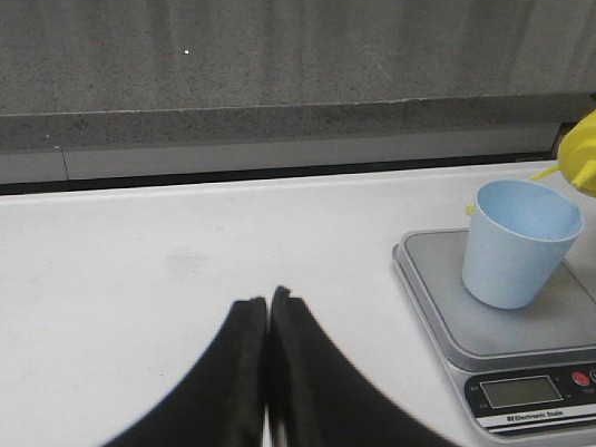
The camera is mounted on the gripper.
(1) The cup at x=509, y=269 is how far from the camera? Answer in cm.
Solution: 40.4 centimeters
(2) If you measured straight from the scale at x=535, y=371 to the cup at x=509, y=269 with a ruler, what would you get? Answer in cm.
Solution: 8.0 centimeters
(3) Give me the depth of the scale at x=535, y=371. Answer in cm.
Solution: 40.9 centimeters
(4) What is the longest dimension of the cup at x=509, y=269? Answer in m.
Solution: 0.101 meters
